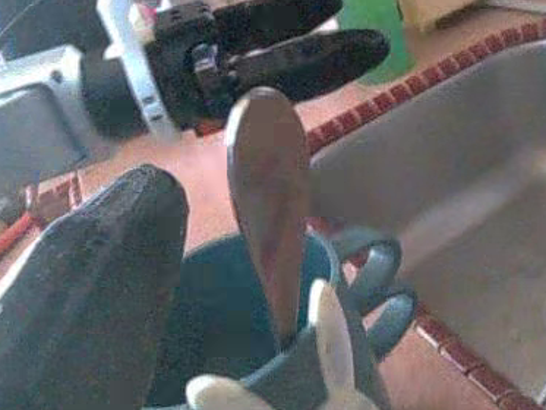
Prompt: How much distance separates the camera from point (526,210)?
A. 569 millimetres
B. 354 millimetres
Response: A. 569 millimetres

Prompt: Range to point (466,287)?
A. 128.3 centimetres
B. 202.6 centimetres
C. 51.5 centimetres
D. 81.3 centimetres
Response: C. 51.5 centimetres

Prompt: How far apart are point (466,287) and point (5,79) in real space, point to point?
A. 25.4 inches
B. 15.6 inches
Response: B. 15.6 inches

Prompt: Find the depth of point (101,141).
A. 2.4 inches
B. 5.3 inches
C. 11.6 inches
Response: C. 11.6 inches

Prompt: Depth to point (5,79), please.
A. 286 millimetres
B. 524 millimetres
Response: A. 286 millimetres

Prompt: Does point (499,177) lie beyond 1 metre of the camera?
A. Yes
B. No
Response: B. No

